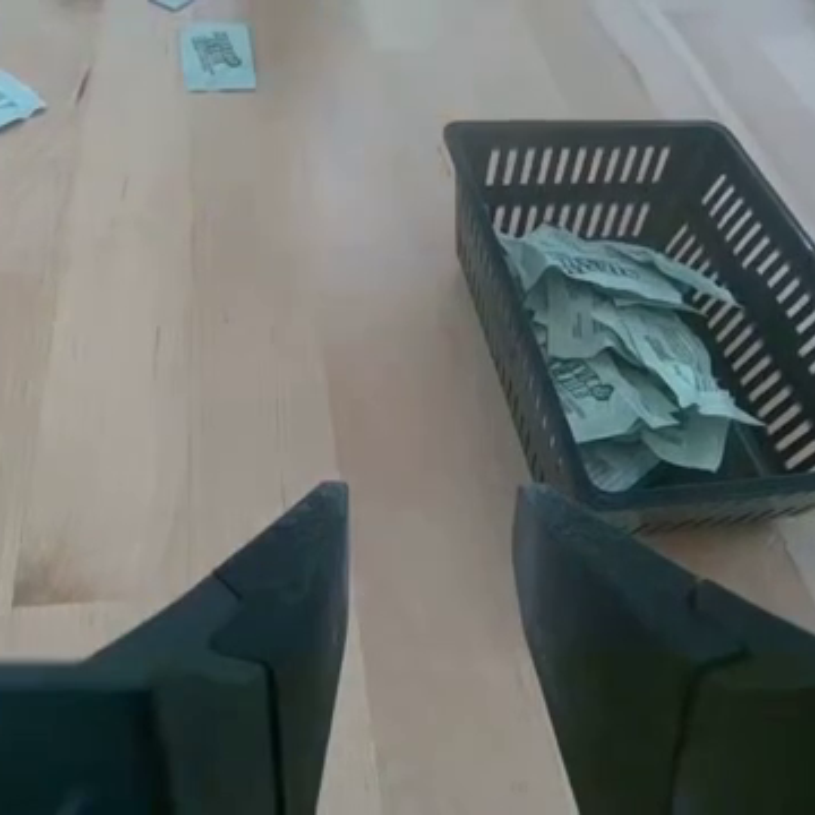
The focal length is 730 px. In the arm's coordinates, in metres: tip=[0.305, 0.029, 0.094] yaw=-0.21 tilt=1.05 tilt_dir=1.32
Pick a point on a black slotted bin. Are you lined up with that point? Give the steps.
Black slotted bin: at (653, 184)
Where the gripper would land if lowered vertically: (375, 732)
Offset right in the image ≈ 0.108 m
Offset up in the image ≈ 0.198 m
Image right, in the arm's axes = (cos(yaw), sin(yaw)) = (cos(-0.21), sin(-0.21)) = (0.978, -0.208)
Image up, in the arm's axes = (-sin(yaw), cos(yaw)) = (0.208, 0.978)
Move = offset right × image right + offset up × image up = 0.108 × (0.978, -0.208) + 0.198 × (0.208, 0.978) = (0.147, 0.171) m
New position = tip + move = (0.305, 0.029) + (0.147, 0.171) = (0.452, 0.200) m
Length of the move = √(0.147² + 0.171²) = 0.225 m
Lined up (within 0.02 m)? 0.225 ≥ 0.02, so no
